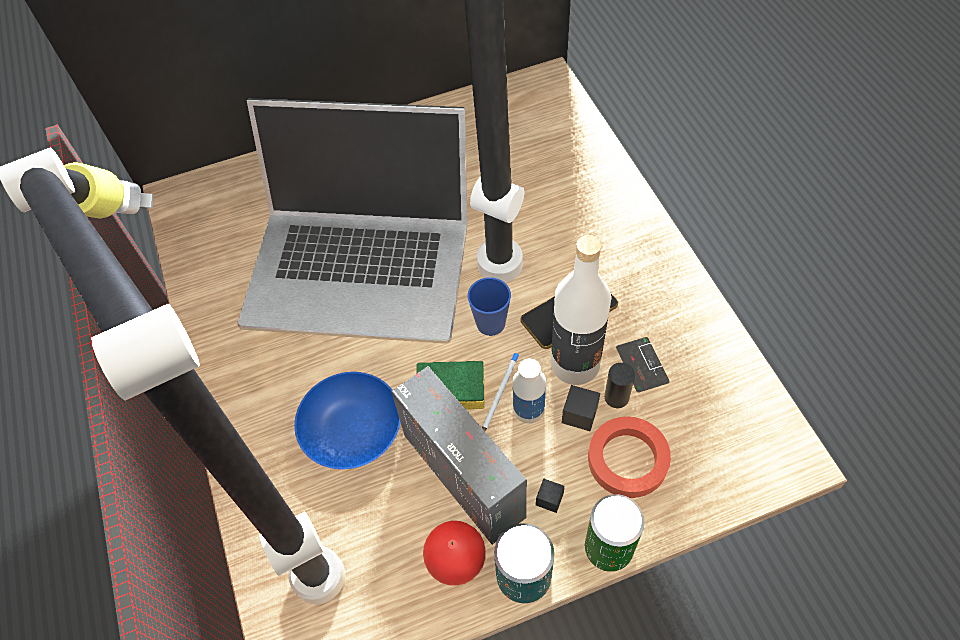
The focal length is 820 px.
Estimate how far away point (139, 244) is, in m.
2.452
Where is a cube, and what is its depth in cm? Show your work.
Location: (580, 408)
Edge pixels: (575, 426), (585, 389)
Size in the image = √((585 − 575)² + (426 − 389)²) = 38 px
Real size ≈ 5.5 cm
Distance from the camera = focal length × real size ÷ size in the image = 820 × 5.5 ÷ 38 = 118.7 cm
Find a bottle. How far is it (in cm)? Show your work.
Location: (580, 317)
Edge pixels: (554, 307), (608, 312)
Size in the image = √((608 − 554)² + (312 − 307)²) = 54 px
Real size ≈ 7.3 cm
Distance from the camera = focal length × real size ÷ size in the image = 820 × 7.3 ÷ 54 = 110.9 cm
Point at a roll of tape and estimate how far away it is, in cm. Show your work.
Location: (641, 433)
Edge pixels: (589, 447), (669, 466)
Size in the image = √((669 − 589)² + (466 − 447)²) = 82 px
Real size ≈ 11.3 cm
Distance from the camera = focal length × real size ÷ size in the image = 820 × 11.3 ÷ 82 = 113.0 cm
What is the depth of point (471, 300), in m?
1.261
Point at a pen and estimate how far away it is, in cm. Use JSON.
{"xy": [500, 391], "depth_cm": 123.9}
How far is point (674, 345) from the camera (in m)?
1.277
